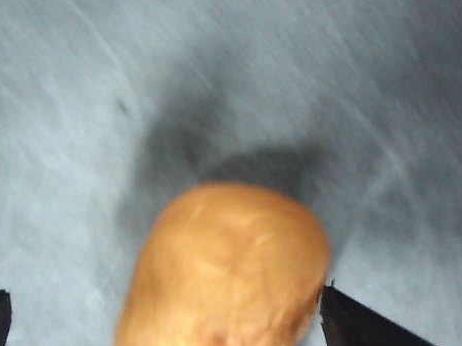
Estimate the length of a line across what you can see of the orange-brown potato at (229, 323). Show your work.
Physical span ≈ 4.7 cm
Edge pixels: (128, 293), (296, 344)
Span in the image = √((296 − 128)² + (344 − 293)²) = 176 px
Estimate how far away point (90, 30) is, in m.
0.148
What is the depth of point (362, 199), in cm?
13.9
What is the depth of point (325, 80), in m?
0.135
